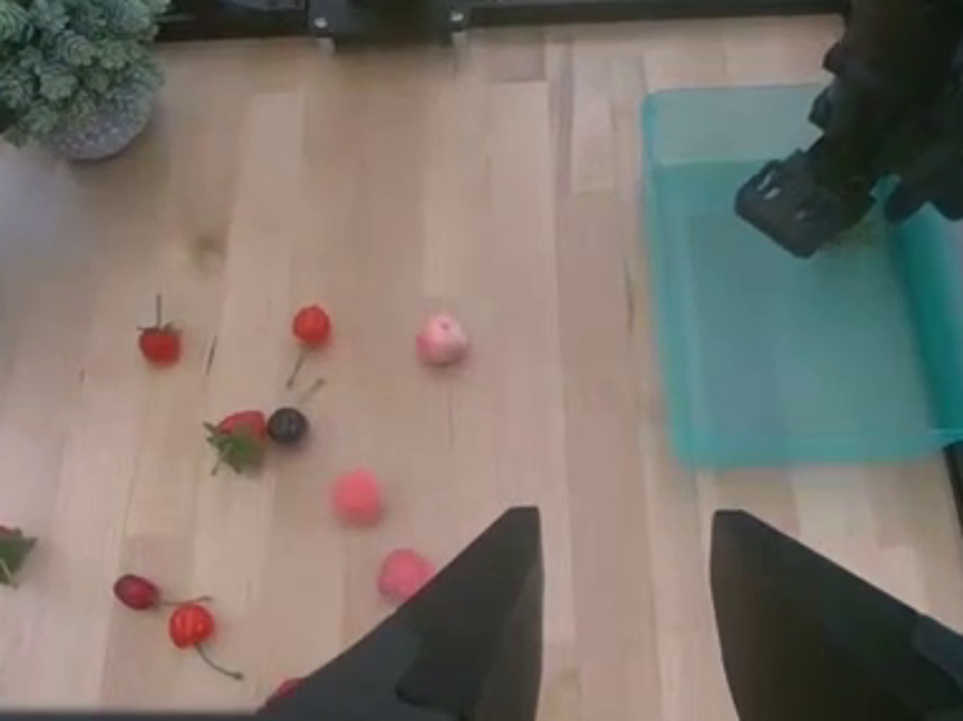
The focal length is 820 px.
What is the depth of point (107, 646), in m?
0.485
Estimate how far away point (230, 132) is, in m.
0.624
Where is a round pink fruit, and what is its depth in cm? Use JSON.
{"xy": [404, 568], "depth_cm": 49.6}
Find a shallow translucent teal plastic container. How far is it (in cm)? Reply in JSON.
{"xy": [825, 361], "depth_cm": 54.8}
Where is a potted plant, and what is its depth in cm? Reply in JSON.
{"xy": [46, 34], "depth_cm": 50.6}
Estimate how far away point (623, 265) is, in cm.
57.8
